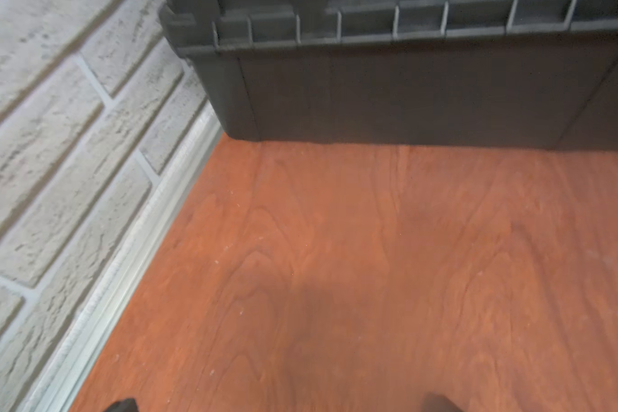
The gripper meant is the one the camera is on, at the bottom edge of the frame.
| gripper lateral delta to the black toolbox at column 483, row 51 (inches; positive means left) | -4.8 |
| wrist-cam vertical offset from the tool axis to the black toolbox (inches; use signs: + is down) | -3.8 |
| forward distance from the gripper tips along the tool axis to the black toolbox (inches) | 5.9 |
